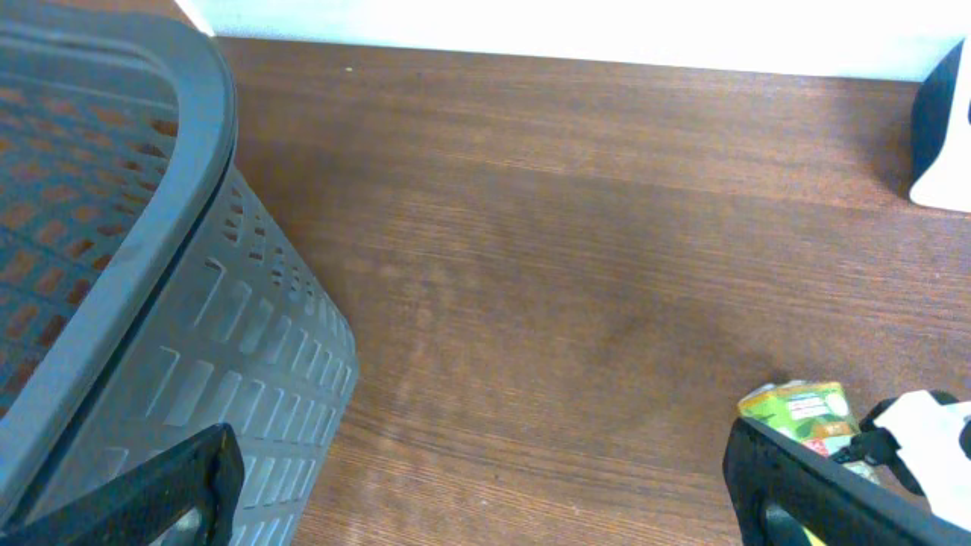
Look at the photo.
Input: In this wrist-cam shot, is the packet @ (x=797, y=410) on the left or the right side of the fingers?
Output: From what I can see, right.
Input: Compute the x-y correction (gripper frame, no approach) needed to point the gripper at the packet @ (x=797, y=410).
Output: Shift 8.0 in to the right and 5.8 in down.
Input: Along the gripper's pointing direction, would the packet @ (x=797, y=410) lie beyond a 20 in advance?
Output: no
